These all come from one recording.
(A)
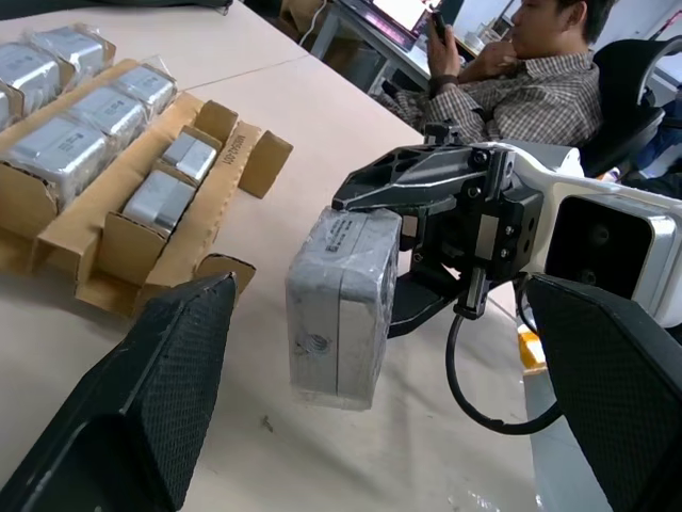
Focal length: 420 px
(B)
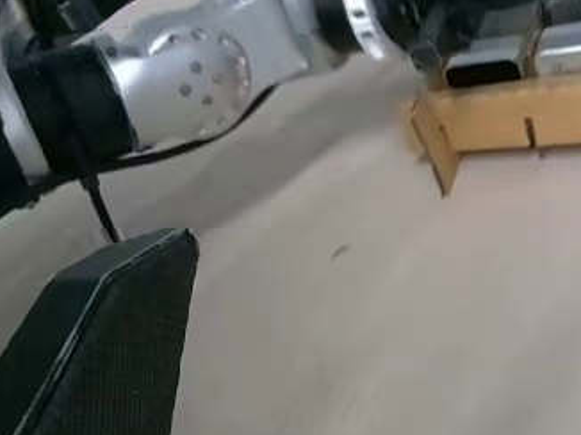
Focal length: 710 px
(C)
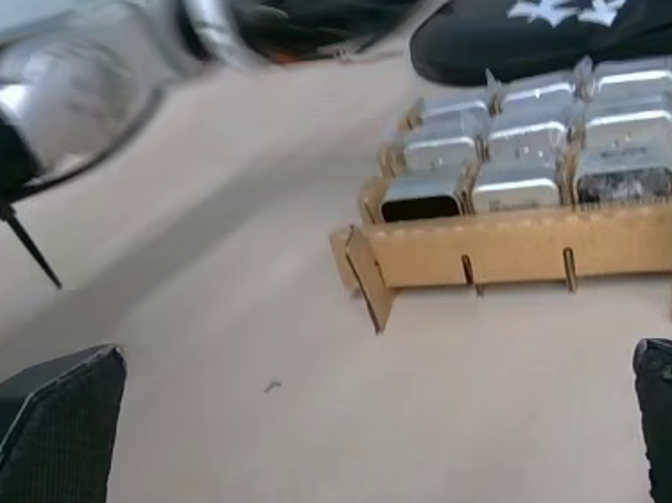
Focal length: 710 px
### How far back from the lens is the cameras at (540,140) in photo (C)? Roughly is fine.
Close to 14 in.

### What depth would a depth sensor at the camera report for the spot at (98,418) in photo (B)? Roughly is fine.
It's about 3 in away.

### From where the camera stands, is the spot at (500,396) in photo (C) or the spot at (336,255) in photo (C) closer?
Pretty sure it's the spot at (500,396) in photo (C).

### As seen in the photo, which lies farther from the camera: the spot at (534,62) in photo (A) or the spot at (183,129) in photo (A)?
The spot at (534,62) in photo (A) is the farther one.

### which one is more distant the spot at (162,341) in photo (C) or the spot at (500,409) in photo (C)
That would be the spot at (162,341) in photo (C).

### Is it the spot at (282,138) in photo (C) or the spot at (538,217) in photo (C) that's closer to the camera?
Going with the spot at (538,217) in photo (C).

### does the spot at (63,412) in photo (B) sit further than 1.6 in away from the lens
Yes.

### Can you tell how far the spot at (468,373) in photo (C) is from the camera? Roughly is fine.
That's 12 in.

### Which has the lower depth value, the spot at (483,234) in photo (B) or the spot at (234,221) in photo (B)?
The spot at (483,234) in photo (B), by the look of it.

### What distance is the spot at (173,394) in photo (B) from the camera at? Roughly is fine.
Roughly 4 in from the viewpoint.

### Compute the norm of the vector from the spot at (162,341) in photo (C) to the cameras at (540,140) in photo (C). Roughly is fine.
Close to 9 in.

